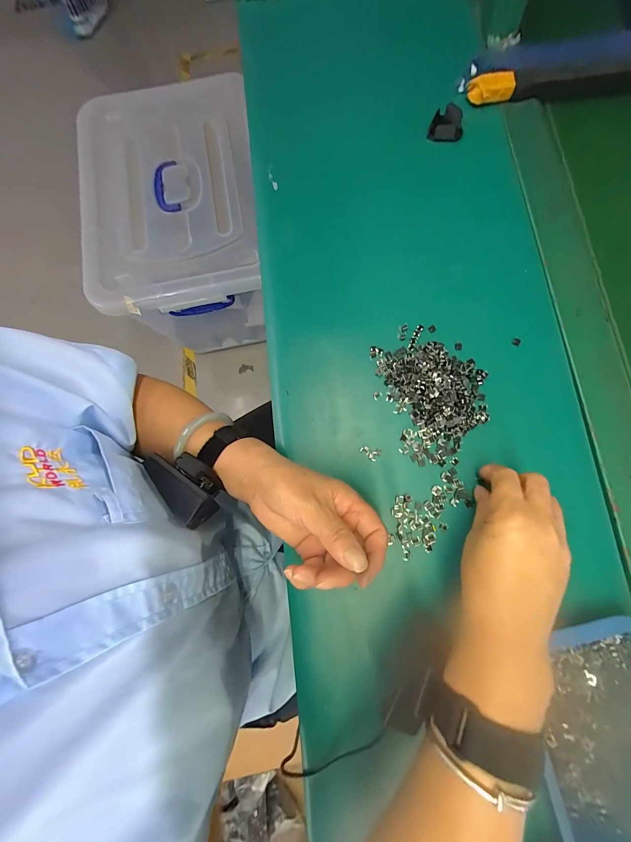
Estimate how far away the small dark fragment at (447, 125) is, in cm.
37.1
